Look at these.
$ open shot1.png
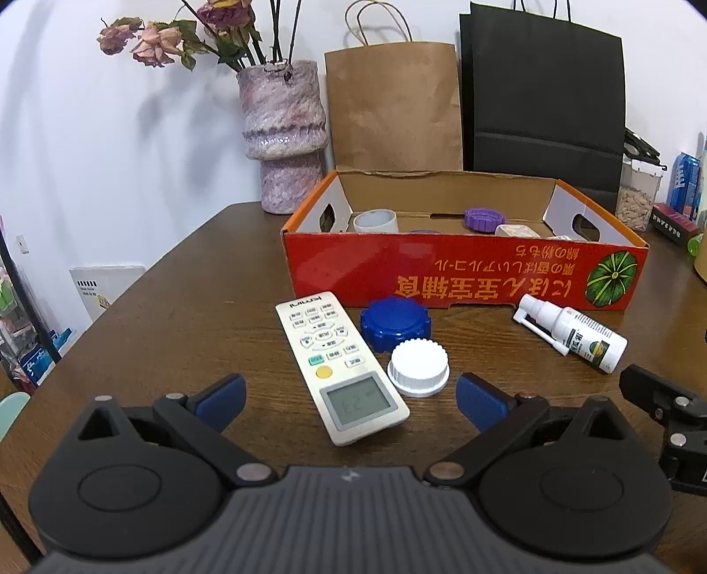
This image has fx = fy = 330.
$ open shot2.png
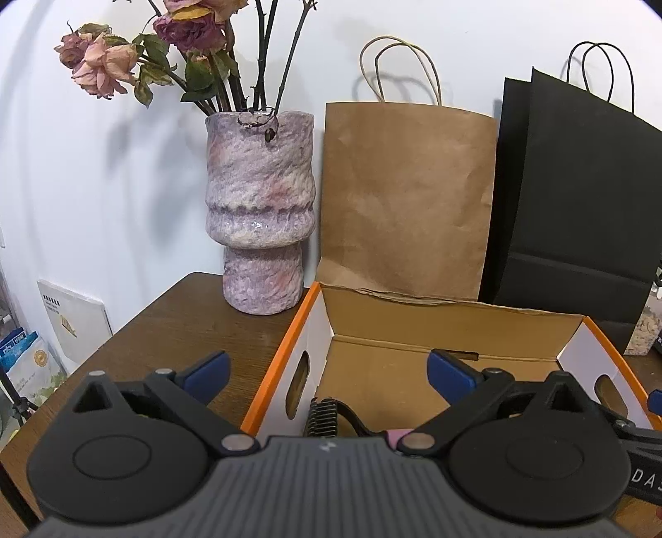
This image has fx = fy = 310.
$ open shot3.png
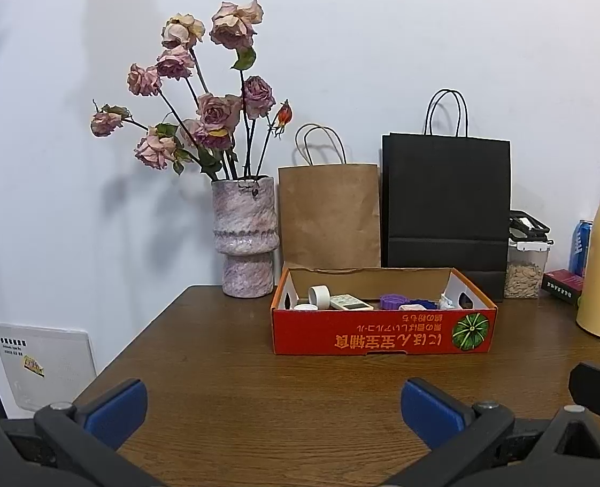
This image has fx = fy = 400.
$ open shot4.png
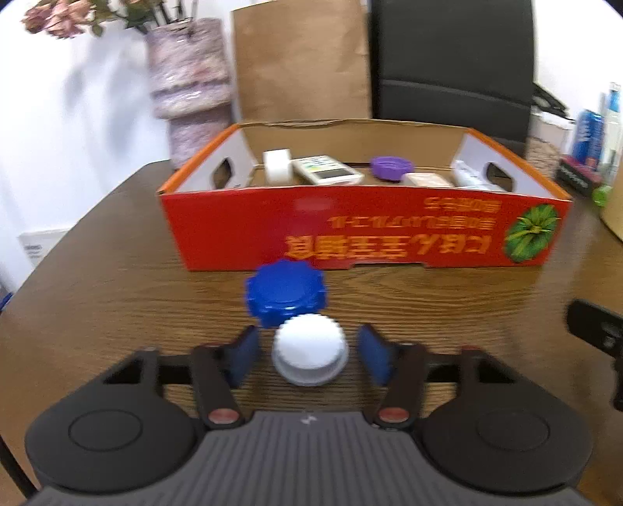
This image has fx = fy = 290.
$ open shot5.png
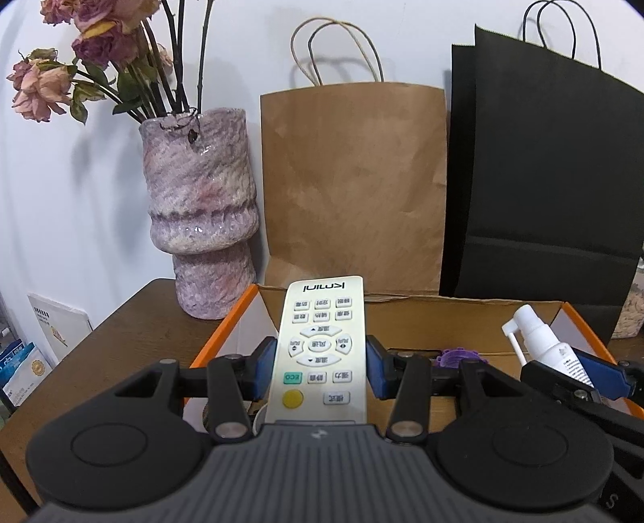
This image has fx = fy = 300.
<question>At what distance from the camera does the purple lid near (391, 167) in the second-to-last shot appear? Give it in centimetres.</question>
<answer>33.0 centimetres</answer>
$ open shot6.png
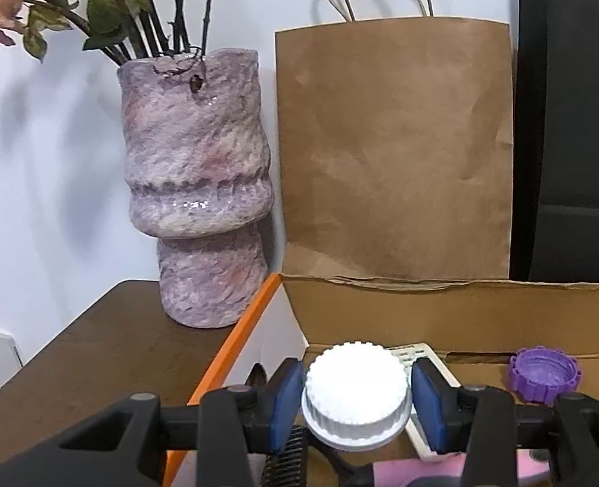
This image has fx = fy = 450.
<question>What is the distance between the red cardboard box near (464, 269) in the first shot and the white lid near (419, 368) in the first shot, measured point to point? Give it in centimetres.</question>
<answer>9.3 centimetres</answer>
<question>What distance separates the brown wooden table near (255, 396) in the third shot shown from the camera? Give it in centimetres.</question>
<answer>45.7 centimetres</answer>
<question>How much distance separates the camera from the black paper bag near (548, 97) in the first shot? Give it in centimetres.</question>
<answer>34.2 centimetres</answer>
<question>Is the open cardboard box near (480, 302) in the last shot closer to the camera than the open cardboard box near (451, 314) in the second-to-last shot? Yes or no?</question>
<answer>no</answer>
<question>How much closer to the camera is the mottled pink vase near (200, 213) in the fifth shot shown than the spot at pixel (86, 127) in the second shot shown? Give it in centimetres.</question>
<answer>15.8 centimetres</answer>
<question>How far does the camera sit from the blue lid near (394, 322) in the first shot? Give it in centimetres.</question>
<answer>23.8 centimetres</answer>
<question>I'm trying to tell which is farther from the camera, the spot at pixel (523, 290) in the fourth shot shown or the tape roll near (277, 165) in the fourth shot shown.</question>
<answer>the tape roll near (277, 165) in the fourth shot shown</answer>
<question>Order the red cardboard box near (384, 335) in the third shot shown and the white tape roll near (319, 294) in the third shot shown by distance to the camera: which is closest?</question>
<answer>the red cardboard box</answer>
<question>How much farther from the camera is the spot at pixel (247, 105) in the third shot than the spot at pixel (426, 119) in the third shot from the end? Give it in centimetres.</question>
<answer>30.8 centimetres</answer>
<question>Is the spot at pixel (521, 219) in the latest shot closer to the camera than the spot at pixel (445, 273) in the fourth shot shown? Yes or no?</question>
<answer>no</answer>
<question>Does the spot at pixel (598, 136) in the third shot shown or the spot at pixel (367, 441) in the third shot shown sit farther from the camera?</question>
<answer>the spot at pixel (598, 136) in the third shot shown</answer>
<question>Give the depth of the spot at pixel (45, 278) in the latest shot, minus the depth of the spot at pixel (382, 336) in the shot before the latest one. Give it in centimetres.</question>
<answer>31.9 centimetres</answer>
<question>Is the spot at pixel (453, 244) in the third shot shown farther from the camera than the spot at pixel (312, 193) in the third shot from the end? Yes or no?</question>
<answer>yes</answer>
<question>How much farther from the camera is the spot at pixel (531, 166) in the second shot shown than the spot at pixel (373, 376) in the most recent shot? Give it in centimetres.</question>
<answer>10.7 centimetres</answer>
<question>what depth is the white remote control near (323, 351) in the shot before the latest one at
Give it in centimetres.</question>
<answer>14.1 centimetres</answer>
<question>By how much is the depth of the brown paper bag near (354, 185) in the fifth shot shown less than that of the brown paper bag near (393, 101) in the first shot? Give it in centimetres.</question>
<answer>13.3 centimetres</answer>
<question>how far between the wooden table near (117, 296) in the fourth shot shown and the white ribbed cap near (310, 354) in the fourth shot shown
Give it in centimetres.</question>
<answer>17.8 centimetres</answer>
